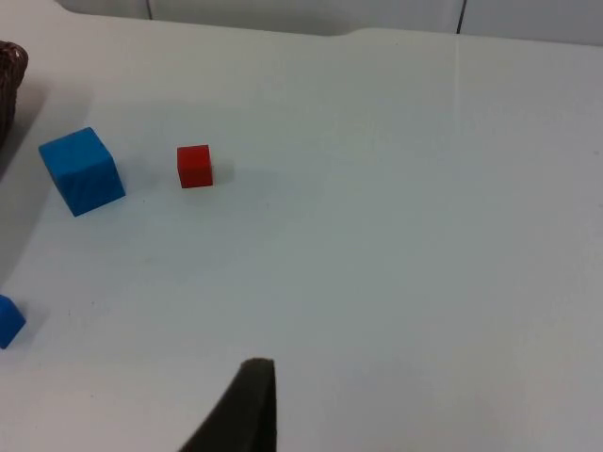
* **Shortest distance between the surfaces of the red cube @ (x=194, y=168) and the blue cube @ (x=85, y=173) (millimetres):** 51
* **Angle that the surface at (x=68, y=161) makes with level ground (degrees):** 1
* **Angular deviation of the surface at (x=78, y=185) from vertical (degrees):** 2
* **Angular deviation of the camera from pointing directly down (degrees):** 41
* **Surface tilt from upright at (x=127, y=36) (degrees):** 90
